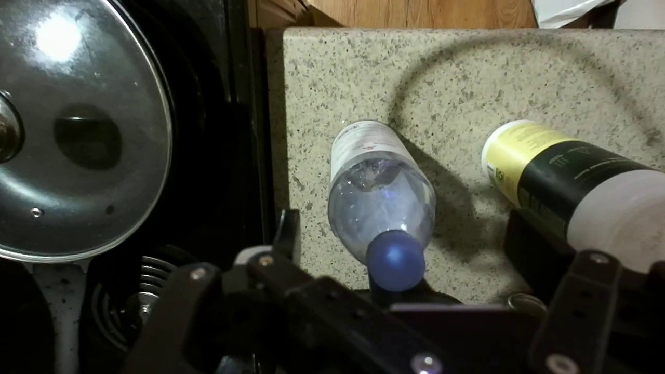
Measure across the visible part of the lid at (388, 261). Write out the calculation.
True span: about 3.3 cm
Edges: (367, 261), (424, 261)
Apparent span = 424 - 367 = 57 px
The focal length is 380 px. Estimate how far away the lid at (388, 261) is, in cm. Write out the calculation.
Depth = focal length * true span / apparent span = 380 * 3.3 / 57 = 22.0 cm
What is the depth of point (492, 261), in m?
0.490
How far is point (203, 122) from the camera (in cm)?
36.9
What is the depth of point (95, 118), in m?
0.357
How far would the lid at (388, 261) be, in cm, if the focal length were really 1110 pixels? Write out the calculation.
Depth = focal length * true span / apparent span = 1110 * 3.3 / 57 = 64.3 cm
